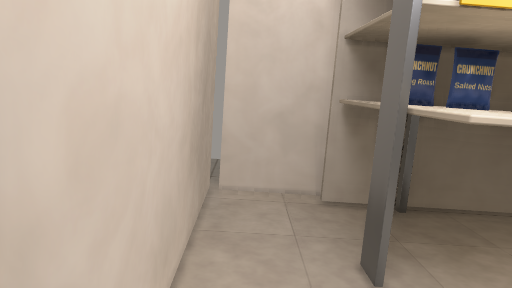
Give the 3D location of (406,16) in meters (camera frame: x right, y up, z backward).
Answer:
(0.592, 0.502, -1.389)

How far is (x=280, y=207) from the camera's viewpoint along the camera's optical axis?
2476mm

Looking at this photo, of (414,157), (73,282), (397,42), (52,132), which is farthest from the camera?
(414,157)

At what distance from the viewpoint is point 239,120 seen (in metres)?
2.723

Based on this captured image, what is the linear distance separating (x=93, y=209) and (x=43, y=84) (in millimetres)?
262

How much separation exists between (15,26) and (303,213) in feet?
7.120

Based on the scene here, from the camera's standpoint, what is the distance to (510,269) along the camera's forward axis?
5.864 ft

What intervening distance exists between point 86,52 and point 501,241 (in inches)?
97.91

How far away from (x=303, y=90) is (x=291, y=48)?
12.83 inches

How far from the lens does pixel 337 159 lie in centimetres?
258.3

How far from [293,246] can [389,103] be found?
88.5cm

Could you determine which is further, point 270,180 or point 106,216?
point 270,180

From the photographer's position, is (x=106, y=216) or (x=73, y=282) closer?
(x=73, y=282)

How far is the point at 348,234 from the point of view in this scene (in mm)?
2084

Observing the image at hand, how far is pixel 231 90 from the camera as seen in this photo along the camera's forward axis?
8.812ft

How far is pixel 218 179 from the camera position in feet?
10.161

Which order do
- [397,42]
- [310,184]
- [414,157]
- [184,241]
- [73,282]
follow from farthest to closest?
[310,184]
[414,157]
[184,241]
[397,42]
[73,282]

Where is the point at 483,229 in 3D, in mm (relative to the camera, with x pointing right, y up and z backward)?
(1504, -565, -2335)

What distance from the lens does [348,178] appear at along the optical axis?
2.608 m

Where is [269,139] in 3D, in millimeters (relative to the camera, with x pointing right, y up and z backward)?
(105, 35, -2751)

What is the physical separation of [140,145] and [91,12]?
383mm

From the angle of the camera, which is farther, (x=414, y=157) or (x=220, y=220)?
(x=414, y=157)

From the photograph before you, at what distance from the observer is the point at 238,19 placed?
102.61 inches
